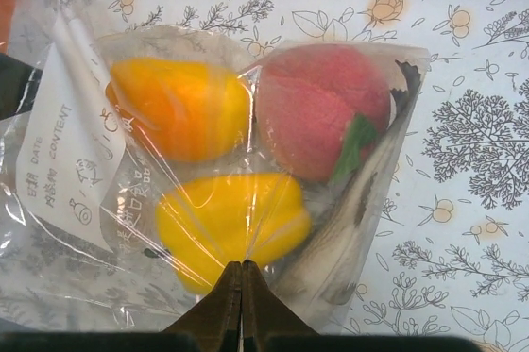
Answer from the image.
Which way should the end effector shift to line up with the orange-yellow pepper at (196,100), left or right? Left.
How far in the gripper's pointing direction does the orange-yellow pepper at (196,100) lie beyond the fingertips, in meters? I'd say 0.113 meters.
